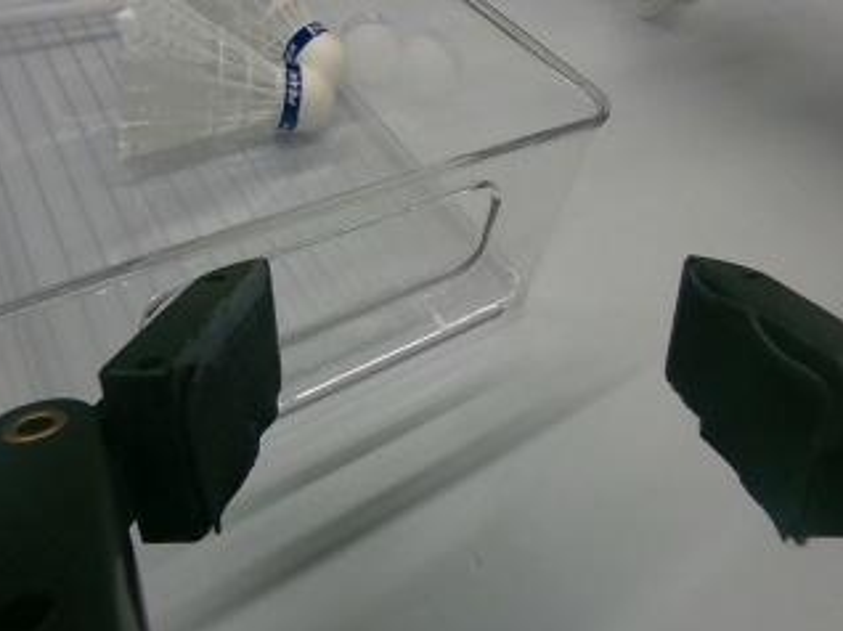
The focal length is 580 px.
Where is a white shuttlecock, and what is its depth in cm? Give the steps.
Location: (205, 88)
Edge pixels: (121, 78), (317, 74)
Size in the image = √((317 - 121)² + (78 - 74)²) = 196 px
True size ≈ 7.1 cm
Distance from the camera = focal length · true size / size in the image = 580 · 7.1 / 196 = 21.0 cm
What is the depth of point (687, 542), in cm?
16.0
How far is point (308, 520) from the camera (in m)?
0.15
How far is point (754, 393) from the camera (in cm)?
8.1
